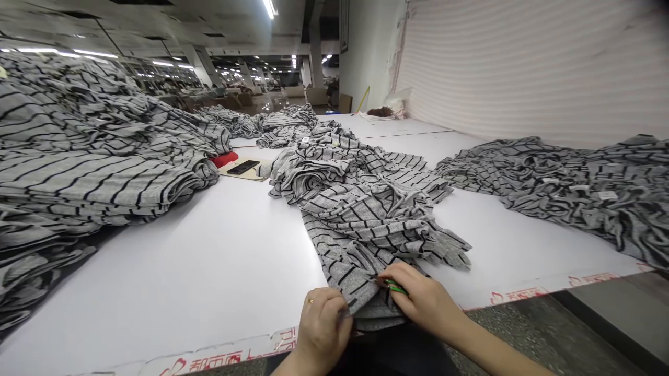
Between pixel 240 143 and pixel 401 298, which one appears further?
pixel 240 143

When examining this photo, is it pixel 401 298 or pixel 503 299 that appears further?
pixel 503 299

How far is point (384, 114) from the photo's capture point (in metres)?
1.747

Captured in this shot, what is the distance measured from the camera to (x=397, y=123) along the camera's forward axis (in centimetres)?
167.3

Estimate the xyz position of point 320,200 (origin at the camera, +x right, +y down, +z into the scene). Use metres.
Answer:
(-0.035, 0.043, 0.435)

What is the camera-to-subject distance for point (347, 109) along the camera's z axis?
10.177 feet

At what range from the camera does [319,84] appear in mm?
7961

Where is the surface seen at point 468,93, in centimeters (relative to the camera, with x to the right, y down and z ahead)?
(100.7, -93.5, 120.9)

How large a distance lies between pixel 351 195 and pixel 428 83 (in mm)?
1802

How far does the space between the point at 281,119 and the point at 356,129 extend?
2.228 ft

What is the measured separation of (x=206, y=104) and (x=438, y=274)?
1122.2cm

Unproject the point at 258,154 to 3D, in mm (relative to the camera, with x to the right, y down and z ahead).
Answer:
(-453, -267, 981)

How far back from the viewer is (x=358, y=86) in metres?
2.727

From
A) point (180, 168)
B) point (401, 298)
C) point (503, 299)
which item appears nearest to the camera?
point (401, 298)

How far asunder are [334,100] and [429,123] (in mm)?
6918

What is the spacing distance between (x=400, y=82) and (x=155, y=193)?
8.060 ft

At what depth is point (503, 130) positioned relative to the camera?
1135mm

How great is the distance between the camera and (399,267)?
0.275 metres

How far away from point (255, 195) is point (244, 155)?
0.514 metres

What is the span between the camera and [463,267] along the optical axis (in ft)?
1.171

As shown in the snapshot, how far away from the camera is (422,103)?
1.582 m

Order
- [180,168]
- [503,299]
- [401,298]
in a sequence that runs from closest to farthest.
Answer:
1. [401,298]
2. [503,299]
3. [180,168]
